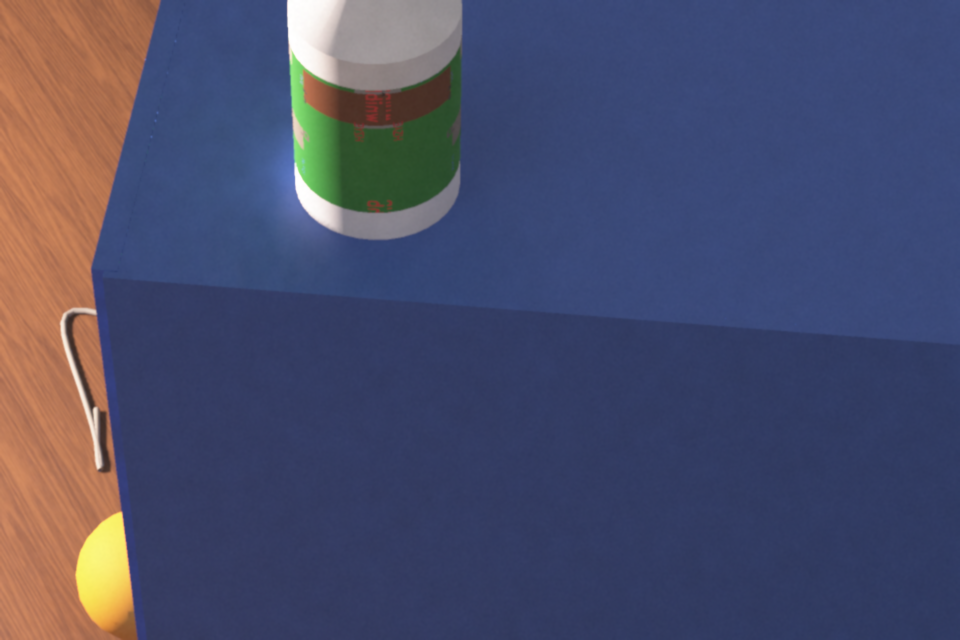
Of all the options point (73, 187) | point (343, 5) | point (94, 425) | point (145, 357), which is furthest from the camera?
point (73, 187)

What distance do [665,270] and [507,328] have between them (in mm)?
67

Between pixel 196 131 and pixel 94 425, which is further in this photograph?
pixel 94 425

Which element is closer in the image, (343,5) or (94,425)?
(343,5)

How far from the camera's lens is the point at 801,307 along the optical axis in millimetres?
1092

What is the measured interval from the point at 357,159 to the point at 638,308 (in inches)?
4.85

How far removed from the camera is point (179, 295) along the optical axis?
43.33 inches

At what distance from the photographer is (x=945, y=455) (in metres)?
1.128

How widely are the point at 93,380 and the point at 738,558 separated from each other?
0.638m

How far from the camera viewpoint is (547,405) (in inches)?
44.41

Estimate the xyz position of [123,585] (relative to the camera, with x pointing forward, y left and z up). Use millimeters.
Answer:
(1540, 195, -146)

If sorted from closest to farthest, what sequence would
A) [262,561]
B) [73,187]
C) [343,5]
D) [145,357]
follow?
[343,5], [145,357], [262,561], [73,187]

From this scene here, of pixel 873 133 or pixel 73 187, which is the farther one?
pixel 73 187

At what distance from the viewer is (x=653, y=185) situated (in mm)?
1136

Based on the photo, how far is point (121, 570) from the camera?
1.541 m

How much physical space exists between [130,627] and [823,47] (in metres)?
0.568

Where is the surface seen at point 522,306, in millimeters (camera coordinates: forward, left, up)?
(1090, -16, 5)

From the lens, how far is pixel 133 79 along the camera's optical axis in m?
1.905

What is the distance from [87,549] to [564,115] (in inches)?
20.30

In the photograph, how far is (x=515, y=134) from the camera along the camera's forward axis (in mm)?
1155

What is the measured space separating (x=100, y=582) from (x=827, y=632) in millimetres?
484

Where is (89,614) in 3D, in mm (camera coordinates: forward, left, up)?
(1564, 217, -164)

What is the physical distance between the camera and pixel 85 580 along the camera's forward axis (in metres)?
1.554
